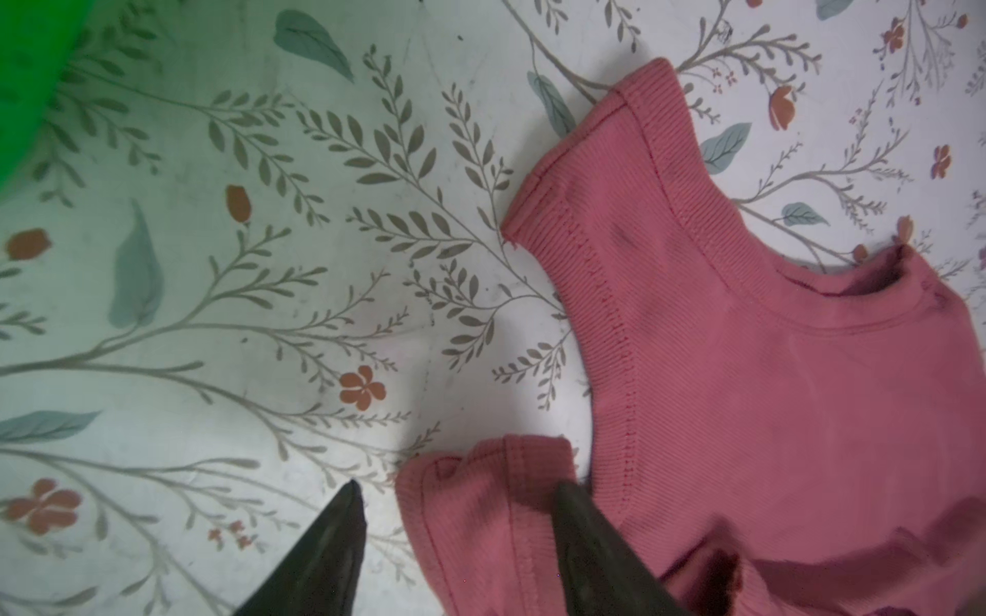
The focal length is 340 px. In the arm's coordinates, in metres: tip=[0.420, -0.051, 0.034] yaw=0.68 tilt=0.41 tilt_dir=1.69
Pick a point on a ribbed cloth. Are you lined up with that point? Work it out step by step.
Ribbed cloth: at (789, 390)
Where the gripper would land: (442, 446)
Error right in the picture ~ 0.170 m
Error up in the picture ~ 0.003 m
Picture right, in the arm's axes = (cos(yaw), sin(yaw)) = (cos(0.68), sin(0.68)) = (0.778, 0.629)
Picture up, in the arm's axes = (-sin(yaw), cos(yaw)) = (-0.629, 0.778)
Move = error right * picture right + error up * picture up = 0.170 * (0.778, 0.629) + 0.003 * (-0.629, 0.778) = (0.130, 0.109) m
New position = tip + move = (0.420, -0.051) + (0.130, 0.109) = (0.550, 0.058) m
Length of the move = sqrt(0.130**2 + 0.109**2) = 0.170 m
Lined up (within 0.02 m)? 0.170 >= 0.02, so no
